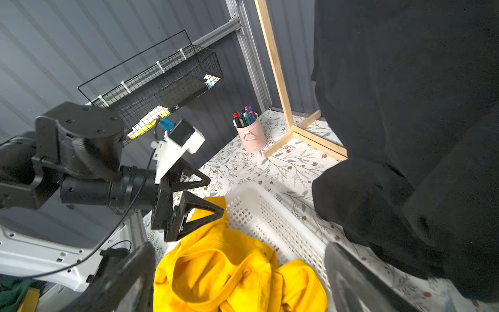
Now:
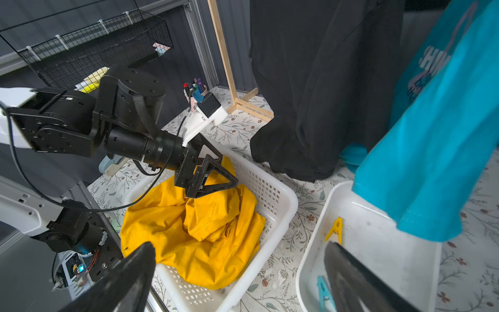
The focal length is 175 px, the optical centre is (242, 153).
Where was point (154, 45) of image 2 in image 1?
[206, 77]
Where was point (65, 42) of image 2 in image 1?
[128, 87]
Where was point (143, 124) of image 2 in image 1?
moved
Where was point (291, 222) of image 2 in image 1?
out of view
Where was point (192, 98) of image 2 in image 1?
moved
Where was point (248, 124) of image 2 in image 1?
[308, 159]
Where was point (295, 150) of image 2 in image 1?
[388, 214]
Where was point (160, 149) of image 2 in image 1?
moved
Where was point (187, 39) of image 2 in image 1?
[239, 64]
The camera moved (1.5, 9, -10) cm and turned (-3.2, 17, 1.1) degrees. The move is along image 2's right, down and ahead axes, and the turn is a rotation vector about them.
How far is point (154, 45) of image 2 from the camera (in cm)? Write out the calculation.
Match in image 1: (206, 77)
Lens distortion: small, but non-square pixels can throw off triangulation
Depth ≈ 62.7 cm
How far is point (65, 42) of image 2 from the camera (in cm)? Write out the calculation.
Match in image 1: (128, 87)
Lens distortion: small, but non-square pixels can throw off triangulation
Depth ≈ 50.2 cm
